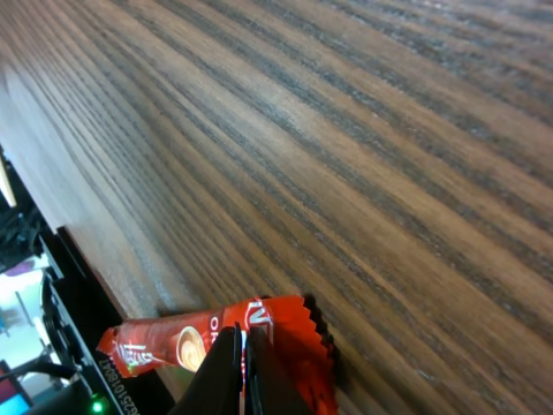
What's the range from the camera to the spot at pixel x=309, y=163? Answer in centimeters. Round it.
7 cm
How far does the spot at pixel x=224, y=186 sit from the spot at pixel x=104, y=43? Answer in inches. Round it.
3 in
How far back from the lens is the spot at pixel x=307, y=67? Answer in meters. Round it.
0.06 m
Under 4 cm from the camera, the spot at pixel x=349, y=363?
no
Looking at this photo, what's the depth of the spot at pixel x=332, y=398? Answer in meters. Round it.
0.09 m
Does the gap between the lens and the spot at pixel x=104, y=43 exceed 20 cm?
no
